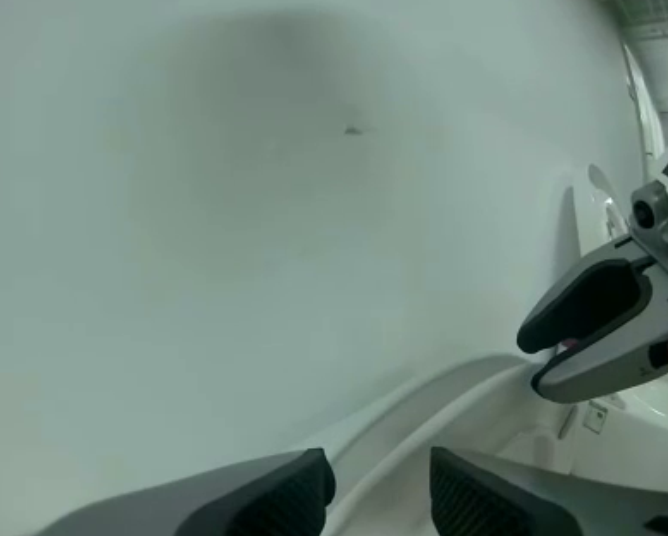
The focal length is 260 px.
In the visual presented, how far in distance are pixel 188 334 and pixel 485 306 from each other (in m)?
0.51

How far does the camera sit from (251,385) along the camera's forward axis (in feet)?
1.00

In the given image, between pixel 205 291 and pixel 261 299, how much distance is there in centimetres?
6.5

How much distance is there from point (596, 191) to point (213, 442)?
102.0cm

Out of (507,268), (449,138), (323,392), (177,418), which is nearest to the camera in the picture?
(177,418)

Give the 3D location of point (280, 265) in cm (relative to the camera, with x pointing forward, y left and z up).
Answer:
(31.6, 6.4, 0.4)

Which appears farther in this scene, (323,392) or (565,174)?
(565,174)

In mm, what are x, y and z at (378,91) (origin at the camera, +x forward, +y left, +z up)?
(355, -57, 262)

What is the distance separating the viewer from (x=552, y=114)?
55.4cm

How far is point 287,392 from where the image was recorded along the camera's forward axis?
321mm

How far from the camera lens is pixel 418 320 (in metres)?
0.40

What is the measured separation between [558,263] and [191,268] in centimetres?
85.6

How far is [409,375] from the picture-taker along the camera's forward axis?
39.4 centimetres

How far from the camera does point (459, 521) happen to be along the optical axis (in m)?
0.05

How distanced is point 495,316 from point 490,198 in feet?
0.82

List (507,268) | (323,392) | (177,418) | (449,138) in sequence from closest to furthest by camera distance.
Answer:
(177,418) < (323,392) < (449,138) < (507,268)

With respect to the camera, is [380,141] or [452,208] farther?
[452,208]

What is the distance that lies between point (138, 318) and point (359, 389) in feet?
1.01

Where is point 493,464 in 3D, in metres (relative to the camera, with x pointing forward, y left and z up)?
(0.057, -0.050, -0.061)

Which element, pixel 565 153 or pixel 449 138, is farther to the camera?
pixel 565 153

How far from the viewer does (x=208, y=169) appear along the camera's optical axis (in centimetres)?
28.3

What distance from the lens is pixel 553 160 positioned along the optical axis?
55.9 cm

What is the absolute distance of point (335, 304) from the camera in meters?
0.34
